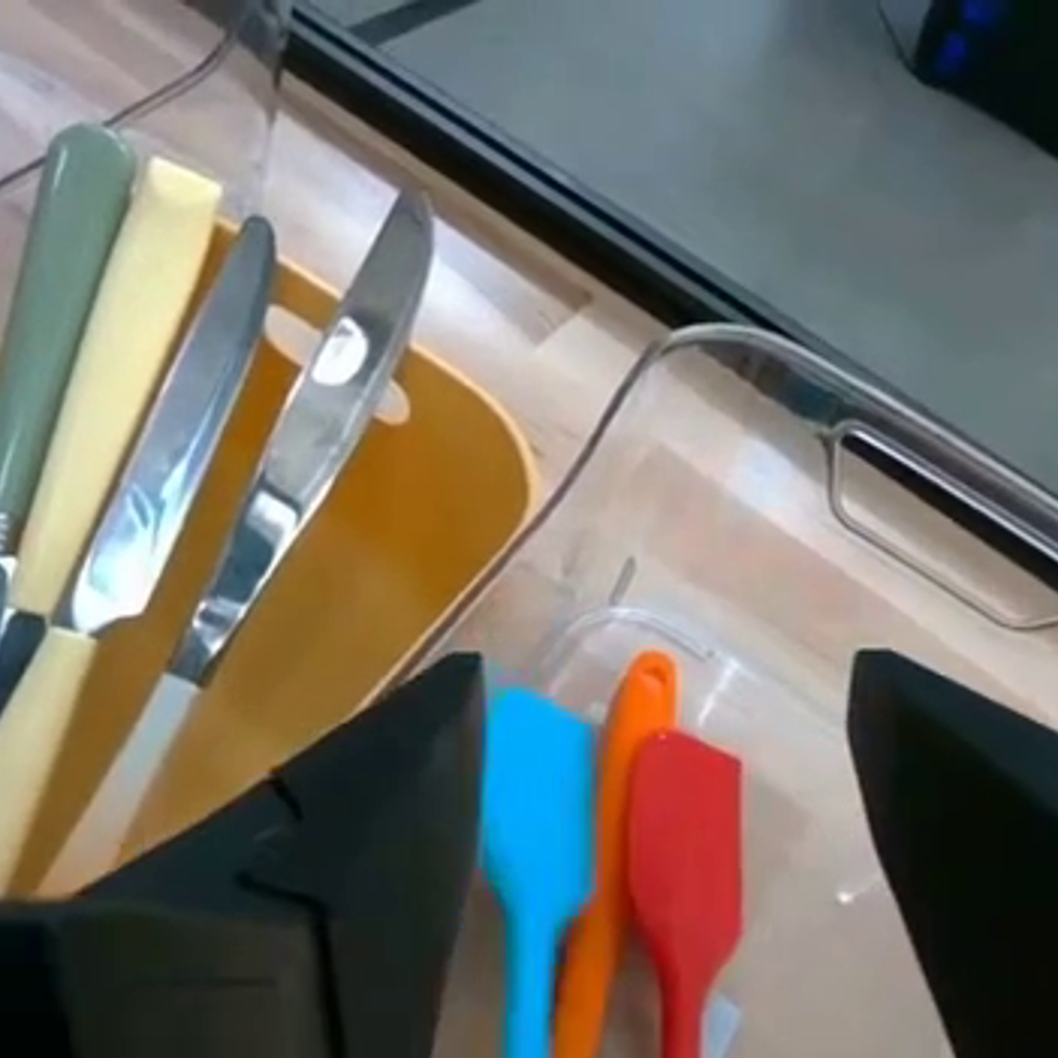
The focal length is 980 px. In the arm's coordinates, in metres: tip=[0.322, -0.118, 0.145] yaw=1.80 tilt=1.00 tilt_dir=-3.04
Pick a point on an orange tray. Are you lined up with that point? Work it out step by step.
Orange tray: pixel (438, 453)
Where the gripper would land if lowered straight down: (523, 979)
Gap right in the image ≈ -0.032 m
Gap up in the image ≈ 0.112 m
Image right, in the arm's axes = (cos(yaw), sin(yaw)) = (cos(1.80), sin(1.80)) = (-0.227, 0.974)
Image up, in the arm's axes = (-sin(yaw), cos(yaw)) = (-0.974, -0.227)
Move = gap right × image right + gap up × image up = -0.032 × (-0.227, 0.974) + 0.112 × (-0.974, -0.227) = (-0.102, -0.057) m
New position = tip + move = (0.322, -0.118) + (-0.102, -0.057) = (0.220, -0.175) m
Length of the move = √((-0.102)² + (-0.057)²) = 0.117 m
Lined up (within 0.02 m)? 0.117 ≥ 0.02, so no
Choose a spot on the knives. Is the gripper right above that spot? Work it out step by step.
Knives: pixel (266, 532)
Where the gripper would land if lowered straight down: (523, 979)
Gap right in the image ≈ -0.067 m
Gap up in the image ≈ 0.080 m
Image right, in the arm's axes = (cos(yaw), sin(yaw)) = (cos(1.80), sin(1.80)) = (-0.227, 0.974)
Image up, in the arm's axes = (-sin(yaw), cos(yaw)) = (-0.974, -0.227)
Move = gap right × image right + gap up × image up = -0.067 × (-0.227, 0.974) + 0.080 × (-0.974, -0.227) = (-0.063, -0.083) m
New position = tip + move = (0.322, -0.118) + (-0.063, -0.083) = (0.259, -0.201) m
Length of the move = √((-0.063)² + (-0.083)²) = 0.104 m
Lined up (within 0.02 m)? 0.104 ≥ 0.02, so no
